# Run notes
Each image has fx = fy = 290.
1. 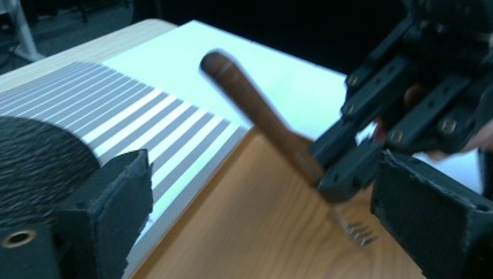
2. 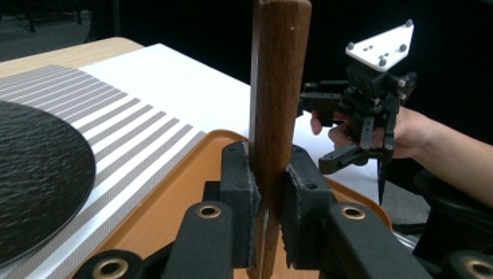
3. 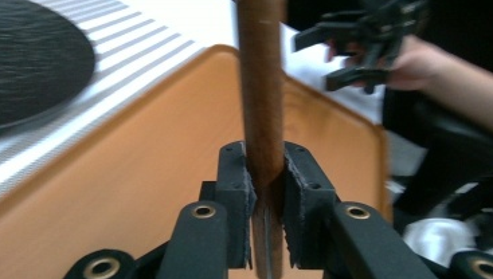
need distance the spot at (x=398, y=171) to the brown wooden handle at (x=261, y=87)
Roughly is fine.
approx. 159 cm
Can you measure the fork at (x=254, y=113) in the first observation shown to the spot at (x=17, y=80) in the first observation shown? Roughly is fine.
approx. 41 cm
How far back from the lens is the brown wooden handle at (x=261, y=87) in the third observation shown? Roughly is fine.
approx. 8 cm
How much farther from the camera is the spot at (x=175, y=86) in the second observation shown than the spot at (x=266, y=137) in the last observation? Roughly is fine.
42 cm
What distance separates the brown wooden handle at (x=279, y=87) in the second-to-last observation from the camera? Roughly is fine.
approx. 8 cm
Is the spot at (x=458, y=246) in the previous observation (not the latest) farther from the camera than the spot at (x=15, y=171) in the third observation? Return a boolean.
true
